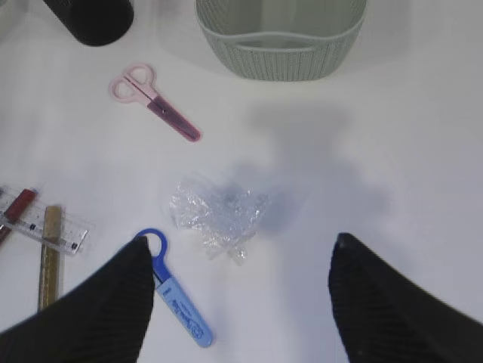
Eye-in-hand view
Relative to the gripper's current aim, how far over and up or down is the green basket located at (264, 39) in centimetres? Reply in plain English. Correction is 2.5 centimeters to the right and 4.2 centimeters up.
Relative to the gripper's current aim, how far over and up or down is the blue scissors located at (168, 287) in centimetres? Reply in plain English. Correction is 6.2 centimeters to the left and 16.6 centimeters down.
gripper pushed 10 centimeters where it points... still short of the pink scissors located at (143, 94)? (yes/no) Yes
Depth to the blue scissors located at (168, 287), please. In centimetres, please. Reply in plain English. Its depth is about 33.8 centimeters.
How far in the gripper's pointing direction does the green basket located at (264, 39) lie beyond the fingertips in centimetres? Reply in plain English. Still 21.8 centimeters.
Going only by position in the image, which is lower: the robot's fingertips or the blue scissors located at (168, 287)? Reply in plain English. In the image, the blue scissors located at (168, 287) appears lower than the robot's fingertips.
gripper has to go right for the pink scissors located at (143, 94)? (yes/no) No
